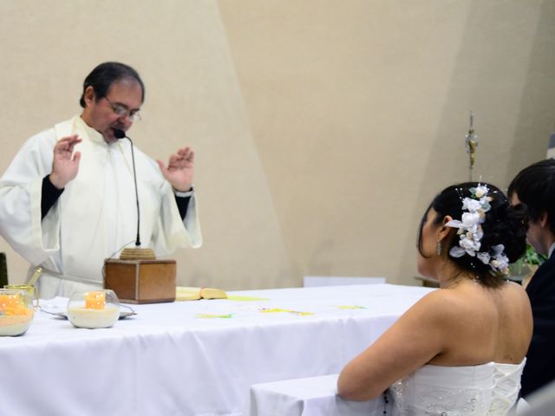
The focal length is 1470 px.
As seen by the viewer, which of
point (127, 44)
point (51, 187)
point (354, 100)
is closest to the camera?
point (51, 187)

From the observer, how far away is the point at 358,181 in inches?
562

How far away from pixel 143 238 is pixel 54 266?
80 cm

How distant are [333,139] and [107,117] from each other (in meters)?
6.27

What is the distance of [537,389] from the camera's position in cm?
495

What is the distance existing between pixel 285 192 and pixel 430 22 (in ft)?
7.41

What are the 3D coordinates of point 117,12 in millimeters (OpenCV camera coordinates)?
(-1288, -1575, 11820)

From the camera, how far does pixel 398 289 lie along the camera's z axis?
26.2ft

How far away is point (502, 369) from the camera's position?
13.5 feet

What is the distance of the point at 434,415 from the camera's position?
13.2 feet

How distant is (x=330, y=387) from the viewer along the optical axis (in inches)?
166

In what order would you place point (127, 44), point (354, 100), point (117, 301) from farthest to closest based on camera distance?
point (354, 100), point (127, 44), point (117, 301)

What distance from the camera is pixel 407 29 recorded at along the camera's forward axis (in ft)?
46.9

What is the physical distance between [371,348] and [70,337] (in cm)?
91

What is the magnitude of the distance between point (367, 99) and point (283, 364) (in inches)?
360

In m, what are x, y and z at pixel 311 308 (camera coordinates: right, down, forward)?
(0.14, 0.42, 6.05)

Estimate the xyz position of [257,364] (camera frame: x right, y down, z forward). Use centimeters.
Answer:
(-7, 54, 511)

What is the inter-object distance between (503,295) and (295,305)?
2176 millimetres

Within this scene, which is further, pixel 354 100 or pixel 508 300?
pixel 354 100

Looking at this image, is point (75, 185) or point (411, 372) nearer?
point (411, 372)

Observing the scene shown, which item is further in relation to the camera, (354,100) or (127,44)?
(354,100)

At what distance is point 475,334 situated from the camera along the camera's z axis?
155 inches

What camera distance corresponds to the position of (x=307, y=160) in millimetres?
13977
